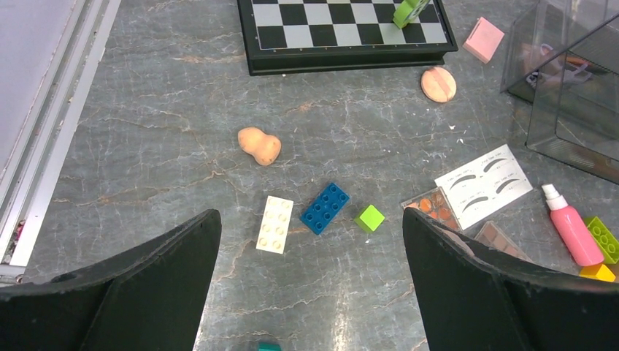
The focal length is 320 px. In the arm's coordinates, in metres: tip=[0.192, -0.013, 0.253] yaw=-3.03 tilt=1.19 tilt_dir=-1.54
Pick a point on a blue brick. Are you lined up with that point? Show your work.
Blue brick: pixel (317, 217)
Spot straight below the gripper: (272, 249)
Gap right in the image ≈ 0.055 m
Gap up in the image ≈ 0.040 m
Image right, in the arm's axes = (cos(yaw), sin(yaw)) = (cos(-3.03), sin(-3.03)) = (-0.994, -0.111)
Image up, in the arm's axes = (-sin(yaw), cos(yaw)) = (0.111, -0.994)
Move = gap right × image right + gap up × image up = 0.055 × (-0.994, -0.111) + 0.040 × (0.111, -0.994) = (-0.050, -0.046) m
New position = tip + move = (0.192, -0.013) + (-0.050, -0.046) = (0.142, -0.059) m
Length of the move = √((-0.050)² + (-0.046)²) = 0.068 m
Lined up (within 0.02 m)? 0.068 ≥ 0.02, so no
